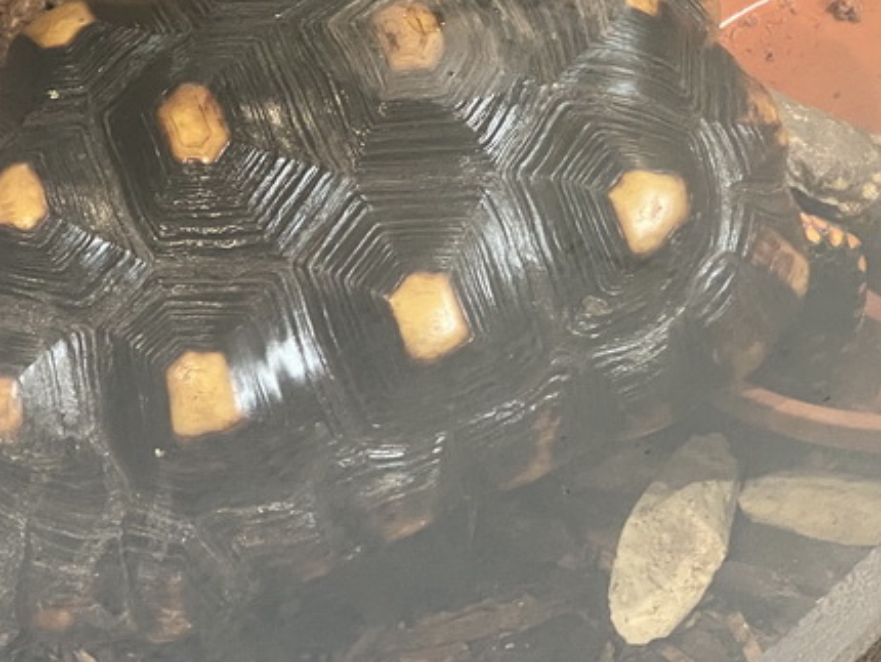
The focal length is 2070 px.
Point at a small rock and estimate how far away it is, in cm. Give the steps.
Pixel: (675, 540)
Edges: (632, 640), (720, 435)
Apparent span = sqrt((720 - 632)**2 + (640 - 435)**2) = 223 px
Real span ~ 6.3 cm
Depth = focal length * real span / apparent span = 2070 * 6.3 / 223 = 58.5 cm
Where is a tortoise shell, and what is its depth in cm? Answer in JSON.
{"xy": [312, 255], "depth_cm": 63.8}
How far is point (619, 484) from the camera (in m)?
0.60
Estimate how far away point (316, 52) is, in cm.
65.0
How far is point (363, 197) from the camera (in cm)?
64.0
